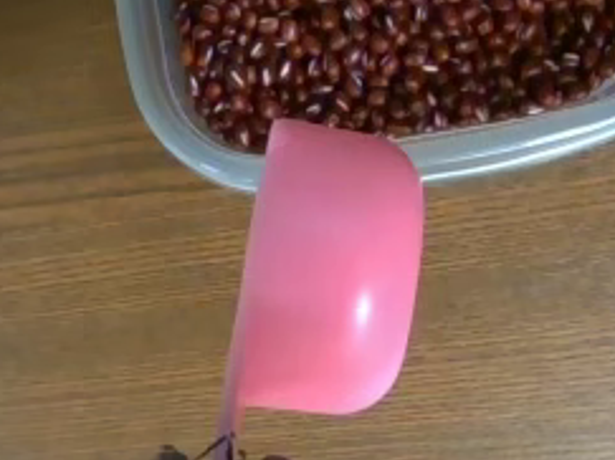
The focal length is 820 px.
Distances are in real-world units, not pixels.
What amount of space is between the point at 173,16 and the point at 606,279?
172 mm

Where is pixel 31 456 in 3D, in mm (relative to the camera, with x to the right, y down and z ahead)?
(-109, 89, 318)

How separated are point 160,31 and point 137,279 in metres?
0.108

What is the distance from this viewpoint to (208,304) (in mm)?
308

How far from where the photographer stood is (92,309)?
1.028ft

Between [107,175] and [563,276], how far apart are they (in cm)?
17.0

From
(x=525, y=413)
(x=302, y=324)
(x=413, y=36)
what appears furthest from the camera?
(x=525, y=413)

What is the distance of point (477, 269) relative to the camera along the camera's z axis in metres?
0.298

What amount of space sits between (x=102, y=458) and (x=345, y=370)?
0.232m

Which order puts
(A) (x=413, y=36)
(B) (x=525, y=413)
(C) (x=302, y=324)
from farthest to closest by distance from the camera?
(B) (x=525, y=413) > (A) (x=413, y=36) > (C) (x=302, y=324)

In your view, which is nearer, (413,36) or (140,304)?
(413,36)

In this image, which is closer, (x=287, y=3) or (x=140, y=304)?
(x=287, y=3)

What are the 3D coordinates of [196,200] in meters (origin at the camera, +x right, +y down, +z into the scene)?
(-0.043, -0.011, 0.308)

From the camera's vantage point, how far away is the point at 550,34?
25.7cm

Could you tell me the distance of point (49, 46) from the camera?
12.32 inches

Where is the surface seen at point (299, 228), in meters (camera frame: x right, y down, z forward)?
(-0.001, 0.000, 0.109)

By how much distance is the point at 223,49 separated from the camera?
249mm

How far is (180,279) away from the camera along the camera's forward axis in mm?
309

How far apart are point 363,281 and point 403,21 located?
0.157 metres

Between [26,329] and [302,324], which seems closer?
[302,324]

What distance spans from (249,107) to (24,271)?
0.417ft

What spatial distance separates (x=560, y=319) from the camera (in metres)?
0.295

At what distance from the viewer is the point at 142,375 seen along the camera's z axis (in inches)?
12.27
